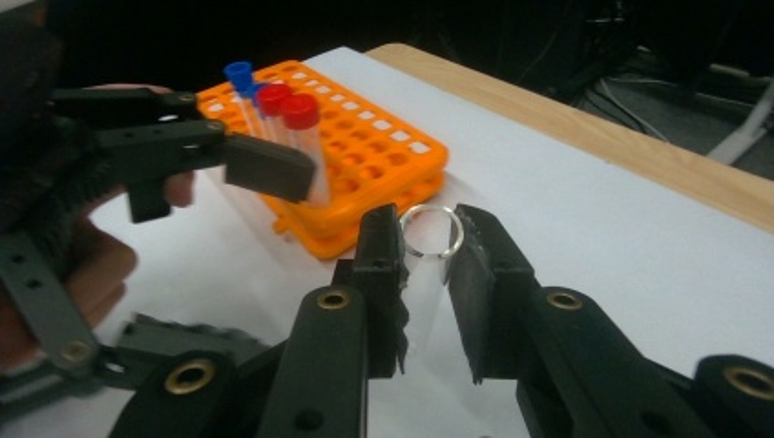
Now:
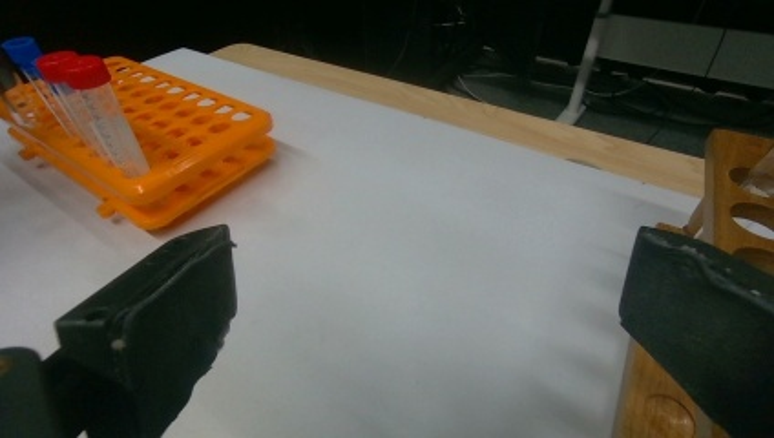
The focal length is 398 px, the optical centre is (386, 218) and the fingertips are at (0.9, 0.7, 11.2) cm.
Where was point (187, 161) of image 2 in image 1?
[368, 196]
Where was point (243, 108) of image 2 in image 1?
[422, 138]
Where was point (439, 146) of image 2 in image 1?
[626, 204]
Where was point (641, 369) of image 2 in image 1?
out of view
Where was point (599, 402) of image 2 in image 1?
out of view
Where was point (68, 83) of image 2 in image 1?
[283, 120]
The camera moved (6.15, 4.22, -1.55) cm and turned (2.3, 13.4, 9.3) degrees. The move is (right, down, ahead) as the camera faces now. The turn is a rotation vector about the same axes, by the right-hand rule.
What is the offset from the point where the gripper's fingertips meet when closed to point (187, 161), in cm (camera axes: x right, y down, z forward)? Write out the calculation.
Match in image 1: (368, 196)
Lens distortion: small
Corrected for the turn = (368, 196) rotated by (-2.3, -13.4, -9.3) degrees = (270, 223)
Disparity in x = 270 - 187 = 83 px
Pixels from centre = 270 - 386 = -116 px
Depth = (focal length * move right - pixels from centre * move ahead) / disparity = (398 * 6.15 - (-116) * (-1.55)) / 83 = (2447.7 - 179.8) / 83 = 2267.9 / 83 = 27.3 cm
Right of the camera ≈ -13.8 cm
Down from the camera ≈ -3.9 cm
From the fingertips = (right, down, depth) - fingertips = (-13.8, -3.9, 27.3) - (0.9, 0.7, 11.2) = (-14.7, -4.6, 16.1) cm
Between the fingers? no
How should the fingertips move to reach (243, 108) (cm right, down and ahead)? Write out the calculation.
Match in image 1: (422, 138)
Lens distortion: small
Corrected for the turn = (422, 138) rotated by (-2.3, -13.4, -9.3) degrees = (317, 157)
Disparity in x = 317 - 243 = 74 px
Pixels from centre = 317 - 386 = -69 px
Depth = (focal length * move right - pixels from centre * move ahead) / disparity = (398 * 6.15 - (-69) * (-1.55)) / 74 = (2447.7 - 106.95) / 74 = 2340.75 / 74 = 31.6 cm
Right of the camera = (x - centre x) * depth / focal length = (243 - 386) * 31.6 / 398 = -11.4 cm
Down from the camera = (y - centre y) * depth / focal length = (108 - 218) * 31.6 / 398 = -8.7 cm
From the fingertips = (right, down, depth) - fingertips = (-11.4, -8.7, 31.6) - (0.9, 0.7, 11.2) = (-12.3, -9.4, 20.4) cm
Between the fingers? no
